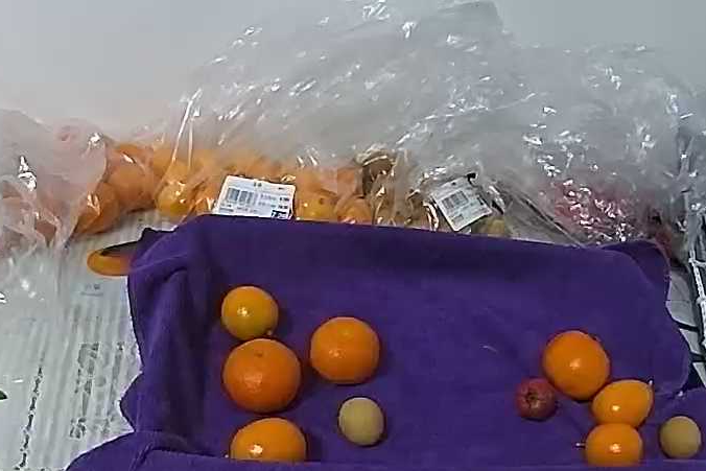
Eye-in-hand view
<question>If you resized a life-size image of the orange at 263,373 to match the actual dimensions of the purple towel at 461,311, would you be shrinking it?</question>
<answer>no</answer>
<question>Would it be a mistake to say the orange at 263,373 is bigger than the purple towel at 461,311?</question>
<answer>yes</answer>
